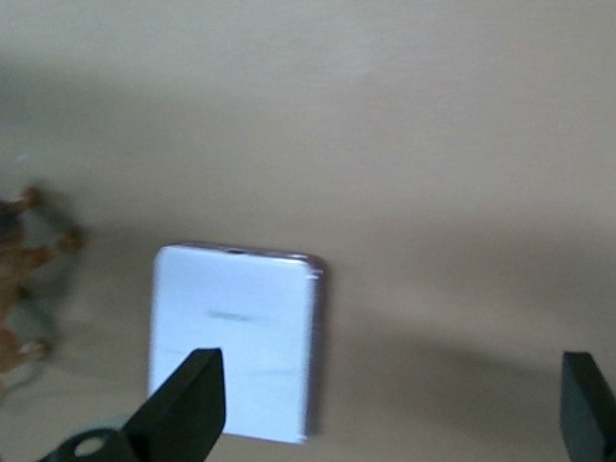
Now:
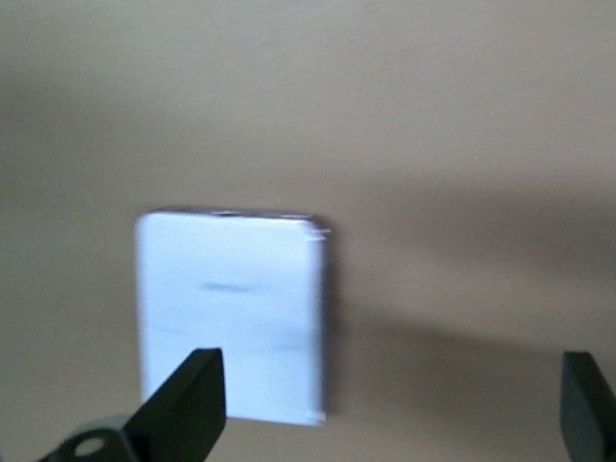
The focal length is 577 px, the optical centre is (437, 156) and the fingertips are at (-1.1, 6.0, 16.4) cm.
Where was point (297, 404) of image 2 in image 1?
[287, 424]
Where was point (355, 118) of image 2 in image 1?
[357, 170]
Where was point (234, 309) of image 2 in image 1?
[236, 336]
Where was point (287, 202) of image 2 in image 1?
[290, 243]
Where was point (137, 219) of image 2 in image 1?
[154, 251]
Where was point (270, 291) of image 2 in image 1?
[270, 322]
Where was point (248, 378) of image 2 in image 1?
[243, 399]
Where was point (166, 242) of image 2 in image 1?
[180, 273]
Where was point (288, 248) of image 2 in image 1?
[289, 284]
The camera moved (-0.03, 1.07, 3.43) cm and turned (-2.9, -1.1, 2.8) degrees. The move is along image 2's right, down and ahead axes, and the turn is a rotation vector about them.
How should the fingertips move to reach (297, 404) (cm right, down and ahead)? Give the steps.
In image 1: (287, 424)
Lens distortion: small
With the camera's turn undone = (287, 424) rotated by (2.9, 1.1, -2.8) degrees = (314, 395)
Disparity in x = 314 - 297 = 17 px
Pixels from centre = 314 - 437 = -123 px
Depth = (focal length * move right - pixels from centre * move ahead) / disparity = (577 * (-0.03) - (-123) * 3.43) / 17 = (-17.31 - (-421.89)) / 17 = 404.58 / 17 = 23.8 cm
Right of the camera = (x - centre x) * depth / focal length = (297 - 437) * 23.8 / 577 = -5.8 cm
Down from the camera = (y - centre y) * depth / focal length = (404 - 156) * 23.8 / 577 = 10.2 cm
Offset = (right, down, depth) - fingertips = (-5.8, 10.2, 23.8) - (-1.1, 6.0, 16.4) = (-4.7, 4.2, 7.4) cm
Between the fingers? no
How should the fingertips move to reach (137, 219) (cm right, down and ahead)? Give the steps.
In image 1: (154, 251)
Lens distortion: small
With the camera's turn undone = (154, 251) rotated by (2.9, 1.1, -2.8) degrees = (174, 234)
Disparity in x = 174 - 137 = 37 px
Pixels from centre = 174 - 437 = -263 px
Depth = (focal length * move right - pixels from centre * move ahead) / disparity = (577 * (-0.03) - (-263) * 3.43) / 37 = (-17.31 - (-902.09)) / 37 = 884.78 / 37 = 23.9 cm
Right of the camera: about -12.6 cm
Down from the camera: about 2.6 cm
Offset = (right, down, depth) - fingertips = (-12.6, 2.6, 23.9) - (-1.1, 6.0, 16.4) = (-11.5, -3.4, 7.5) cm
Between the fingers? no
